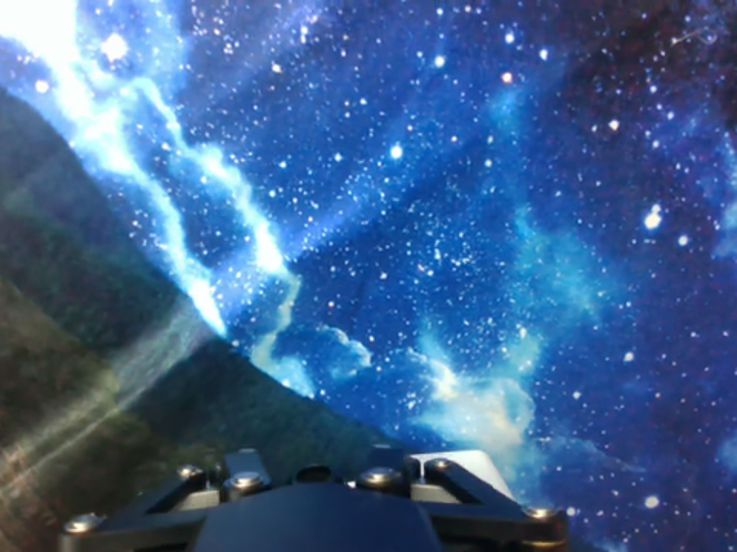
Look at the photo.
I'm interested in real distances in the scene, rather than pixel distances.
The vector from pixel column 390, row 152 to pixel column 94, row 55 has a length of 12.3 centimetres.
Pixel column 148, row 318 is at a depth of 29.6 centimetres.
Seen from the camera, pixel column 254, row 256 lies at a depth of 29.6 centimetres.
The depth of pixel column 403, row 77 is 28.2 centimetres.
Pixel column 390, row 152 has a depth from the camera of 29.1 centimetres.
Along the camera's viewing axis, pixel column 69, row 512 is 31.9 centimetres out.
